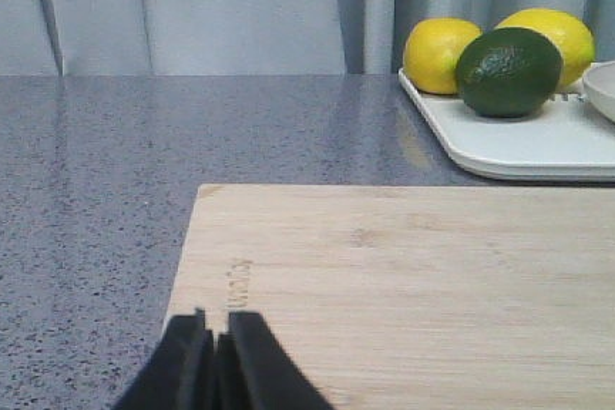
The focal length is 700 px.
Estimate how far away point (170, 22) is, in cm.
67.7
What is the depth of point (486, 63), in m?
0.495
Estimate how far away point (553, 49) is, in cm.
50.1
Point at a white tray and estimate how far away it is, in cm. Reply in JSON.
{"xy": [563, 143], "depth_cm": 46.8}
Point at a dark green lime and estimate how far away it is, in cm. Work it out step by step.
Position in the image: (508, 70)
Edge pixels: (508, 27), (508, 117)
Size in pixels = 117 - 27 = 90 px
Actual size ≈ 6.5 cm
Depth = focal length * actual size / size in pixels = 700 * 6.5 / 90 = 50.6 cm
